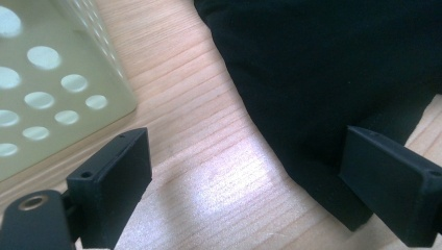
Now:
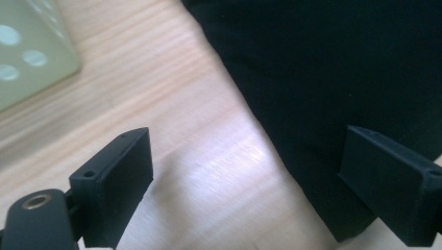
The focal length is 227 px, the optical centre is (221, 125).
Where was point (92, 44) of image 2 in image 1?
[147, 80]
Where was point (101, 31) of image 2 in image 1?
[156, 66]
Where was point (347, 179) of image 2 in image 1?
on the gripper
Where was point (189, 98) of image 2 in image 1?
[255, 149]
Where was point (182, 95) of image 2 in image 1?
[248, 145]
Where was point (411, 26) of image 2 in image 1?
out of view
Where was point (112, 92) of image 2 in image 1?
[170, 136]
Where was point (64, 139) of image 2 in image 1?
hidden
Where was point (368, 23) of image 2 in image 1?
out of view
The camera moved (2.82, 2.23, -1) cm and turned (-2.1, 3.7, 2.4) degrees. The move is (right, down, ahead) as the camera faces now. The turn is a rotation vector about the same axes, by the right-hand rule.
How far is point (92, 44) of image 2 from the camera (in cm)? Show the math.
Match in image 1: (147, 80)
Lens distortion: small
With the camera's turn undone = (147, 80) rotated by (2.1, -3.7, -2.4) degrees = (128, 74)
Shift in x = 128 - 92 = 36 px
Pixels from centre = 128 - 221 = -93 px
Depth = (focal length * move right - pixels from centre * move ahead) / shift = (227 * 2.82 - (-93) * (-1)) / 36 = (640.14 - 93) / 36 = 547.14 / 36 = 15.2 cm
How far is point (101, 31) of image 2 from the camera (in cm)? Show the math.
Match in image 1: (156, 66)
Lens distortion: small
With the camera's turn undone = (156, 66) rotated by (2.1, -3.7, -2.4) degrees = (136, 59)
Shift in x = 136 - 101 = 35 px
Pixels from centre = 136 - 221 = -85 px
Depth = (focal length * move right - pixels from centre * move ahead) / shift = (227 * 2.82 - (-85) * (-1)) / 35 = (640.14 - 85) / 35 = 555.14 / 35 = 15.9 cm
